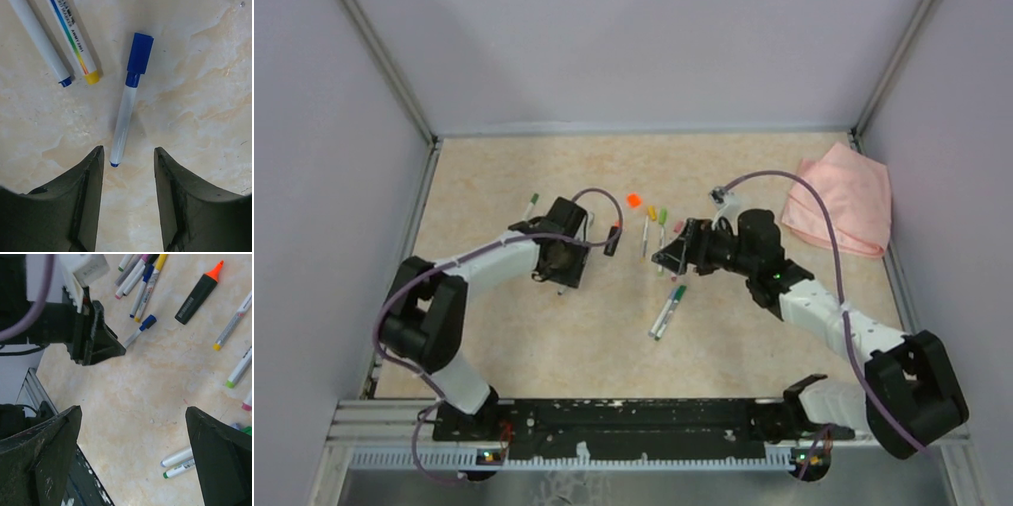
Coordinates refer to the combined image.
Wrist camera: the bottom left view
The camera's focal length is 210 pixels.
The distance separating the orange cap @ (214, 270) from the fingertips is 25.0 cm.
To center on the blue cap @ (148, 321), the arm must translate right.
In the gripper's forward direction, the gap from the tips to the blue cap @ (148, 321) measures 23.1 cm.
